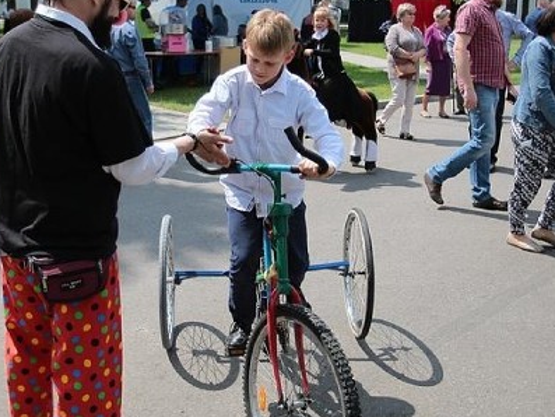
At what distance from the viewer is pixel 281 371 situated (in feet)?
9.76

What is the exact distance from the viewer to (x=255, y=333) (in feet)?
9.82

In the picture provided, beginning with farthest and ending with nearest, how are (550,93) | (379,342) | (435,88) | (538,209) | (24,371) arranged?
(435,88)
(538,209)
(550,93)
(379,342)
(24,371)

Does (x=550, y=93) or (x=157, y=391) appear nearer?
(x=157, y=391)

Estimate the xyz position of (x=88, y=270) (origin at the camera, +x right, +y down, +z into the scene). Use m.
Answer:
(-0.63, 0.21, 2.50)

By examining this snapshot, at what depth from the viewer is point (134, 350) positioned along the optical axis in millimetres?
4115

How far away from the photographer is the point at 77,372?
103 inches

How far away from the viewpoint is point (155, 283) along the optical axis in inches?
201

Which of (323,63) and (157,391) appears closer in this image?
(157,391)

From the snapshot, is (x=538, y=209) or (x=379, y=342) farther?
(x=538, y=209)

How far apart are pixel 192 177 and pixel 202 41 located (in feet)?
29.5

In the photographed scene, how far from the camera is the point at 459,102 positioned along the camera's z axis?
12.5m

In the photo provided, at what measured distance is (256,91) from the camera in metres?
3.44

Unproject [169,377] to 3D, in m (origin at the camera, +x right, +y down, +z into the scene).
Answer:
(-0.55, 0.85, 3.85)

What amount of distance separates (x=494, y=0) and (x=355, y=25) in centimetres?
2672

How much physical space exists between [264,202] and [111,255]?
1.02 m

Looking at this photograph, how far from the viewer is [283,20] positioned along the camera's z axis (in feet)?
10.8

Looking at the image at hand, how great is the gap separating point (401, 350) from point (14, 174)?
8.13ft

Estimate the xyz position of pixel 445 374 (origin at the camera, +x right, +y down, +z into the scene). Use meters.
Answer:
(0.87, 0.85, 3.93)

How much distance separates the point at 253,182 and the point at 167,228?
0.87 meters

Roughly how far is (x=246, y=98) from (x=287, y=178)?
422 mm

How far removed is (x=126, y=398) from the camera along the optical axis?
3.64m

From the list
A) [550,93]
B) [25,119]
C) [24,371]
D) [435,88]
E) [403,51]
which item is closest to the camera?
[25,119]
